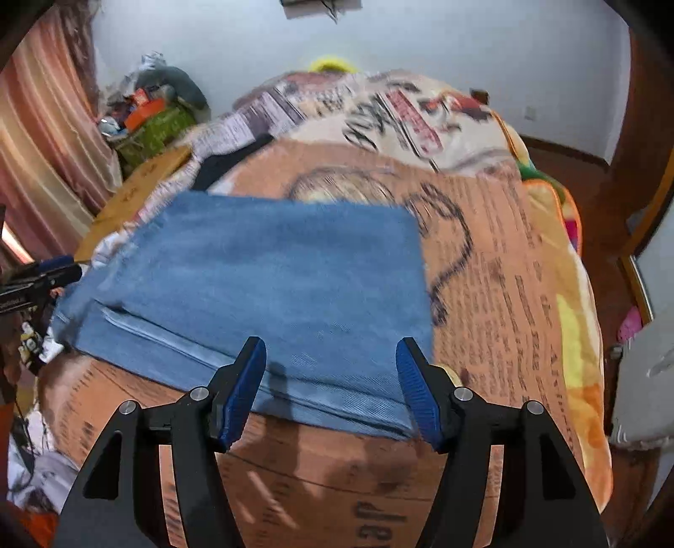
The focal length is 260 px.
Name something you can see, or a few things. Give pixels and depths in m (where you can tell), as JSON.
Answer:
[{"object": "printed bedspread", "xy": [506, 274], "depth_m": 0.234}, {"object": "curtain", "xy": [42, 127]}, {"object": "green bag", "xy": [156, 127], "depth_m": 1.125}, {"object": "jeans", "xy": [274, 274], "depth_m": 0.198}]

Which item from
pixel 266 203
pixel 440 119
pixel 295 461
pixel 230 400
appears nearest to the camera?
pixel 230 400

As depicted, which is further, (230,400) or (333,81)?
(333,81)

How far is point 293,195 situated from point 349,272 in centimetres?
15.0

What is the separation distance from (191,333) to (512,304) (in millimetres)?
276

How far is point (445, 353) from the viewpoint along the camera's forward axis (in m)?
0.181

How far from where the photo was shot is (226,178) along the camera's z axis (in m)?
0.340

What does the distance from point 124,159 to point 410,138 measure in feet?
6.109

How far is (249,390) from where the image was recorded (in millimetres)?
87

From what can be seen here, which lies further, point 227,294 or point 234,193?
point 234,193

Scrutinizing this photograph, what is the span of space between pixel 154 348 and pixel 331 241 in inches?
6.25

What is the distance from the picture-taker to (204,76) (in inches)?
46.31

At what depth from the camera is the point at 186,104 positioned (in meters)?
1.267

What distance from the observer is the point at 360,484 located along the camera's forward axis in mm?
103

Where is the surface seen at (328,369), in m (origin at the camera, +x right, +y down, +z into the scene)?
(-0.001, 0.049, 0.138)

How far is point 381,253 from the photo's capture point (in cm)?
19.6

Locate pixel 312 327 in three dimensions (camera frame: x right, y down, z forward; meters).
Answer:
(-0.011, 0.030, 0.160)

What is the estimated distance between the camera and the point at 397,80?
0.494 metres
